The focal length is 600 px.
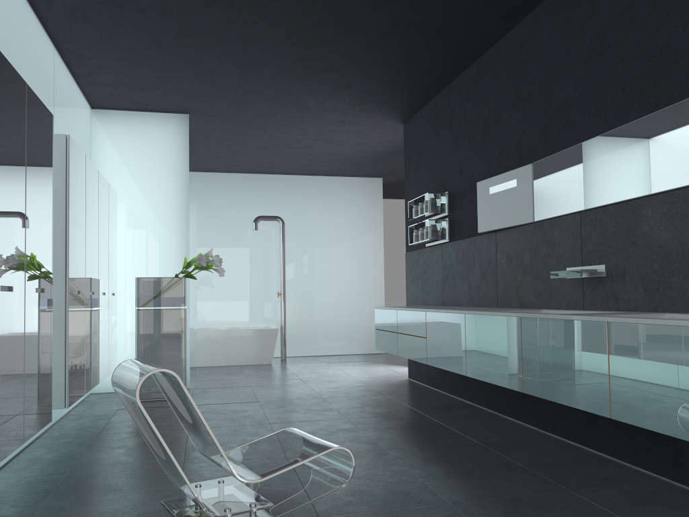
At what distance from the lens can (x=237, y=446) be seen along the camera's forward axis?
4917 millimetres

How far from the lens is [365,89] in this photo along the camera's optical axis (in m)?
7.40

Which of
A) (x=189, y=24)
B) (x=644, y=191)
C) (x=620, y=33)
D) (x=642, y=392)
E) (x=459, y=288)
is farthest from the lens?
(x=459, y=288)

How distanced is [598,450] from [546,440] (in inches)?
19.3

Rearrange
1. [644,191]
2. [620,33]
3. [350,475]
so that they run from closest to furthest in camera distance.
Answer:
[350,475] → [644,191] → [620,33]

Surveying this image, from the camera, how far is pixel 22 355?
3.58 meters

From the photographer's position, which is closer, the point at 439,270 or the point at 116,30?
the point at 116,30

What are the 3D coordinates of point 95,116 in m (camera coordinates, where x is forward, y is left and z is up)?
(7.96, 3.33, 2.07)

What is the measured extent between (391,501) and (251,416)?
9.54 feet

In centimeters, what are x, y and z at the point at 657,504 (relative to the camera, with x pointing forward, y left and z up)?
(342, -179, -134)

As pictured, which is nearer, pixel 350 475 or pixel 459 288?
pixel 350 475

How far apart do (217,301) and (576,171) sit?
857 centimetres

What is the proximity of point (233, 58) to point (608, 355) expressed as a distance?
16.1ft

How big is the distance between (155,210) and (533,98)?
16.7 ft

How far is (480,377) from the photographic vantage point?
15.8 ft

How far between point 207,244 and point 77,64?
5736mm

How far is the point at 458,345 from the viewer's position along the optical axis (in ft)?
17.2

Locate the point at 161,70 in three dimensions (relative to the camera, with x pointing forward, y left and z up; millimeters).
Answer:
(6692, 2057, 2255)

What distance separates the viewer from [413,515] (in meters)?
3.31

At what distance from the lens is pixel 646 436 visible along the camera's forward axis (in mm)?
4046

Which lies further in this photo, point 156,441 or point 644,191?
point 644,191

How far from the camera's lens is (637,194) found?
407 centimetres

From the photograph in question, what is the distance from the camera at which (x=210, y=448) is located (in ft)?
10.8
